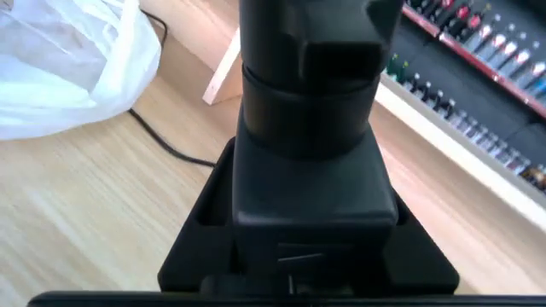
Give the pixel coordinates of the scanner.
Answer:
(308, 128)

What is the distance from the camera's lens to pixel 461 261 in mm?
444

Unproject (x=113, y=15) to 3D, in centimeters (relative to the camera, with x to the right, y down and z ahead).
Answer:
(-19.8, -17.2, 34.8)

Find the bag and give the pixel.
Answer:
(59,69)

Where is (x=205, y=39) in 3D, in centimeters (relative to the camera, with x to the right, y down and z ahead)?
(-11.9, -20.4, 50.2)

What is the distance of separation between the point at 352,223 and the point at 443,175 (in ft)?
1.411

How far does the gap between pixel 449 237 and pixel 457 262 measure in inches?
1.80

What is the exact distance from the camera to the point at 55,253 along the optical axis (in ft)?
0.607

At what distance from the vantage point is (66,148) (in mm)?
244

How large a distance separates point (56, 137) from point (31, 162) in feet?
0.110

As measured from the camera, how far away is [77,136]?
25.7cm

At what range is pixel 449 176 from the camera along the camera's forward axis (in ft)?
1.374

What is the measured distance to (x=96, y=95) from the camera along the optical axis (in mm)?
229

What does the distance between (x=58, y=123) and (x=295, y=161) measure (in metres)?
0.241

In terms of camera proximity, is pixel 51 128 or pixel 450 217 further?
pixel 450 217

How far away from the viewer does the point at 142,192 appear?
0.255 meters

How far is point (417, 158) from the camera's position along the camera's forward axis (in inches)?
16.76

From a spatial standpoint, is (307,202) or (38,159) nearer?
(307,202)

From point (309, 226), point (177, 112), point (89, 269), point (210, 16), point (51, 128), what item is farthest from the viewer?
point (210, 16)
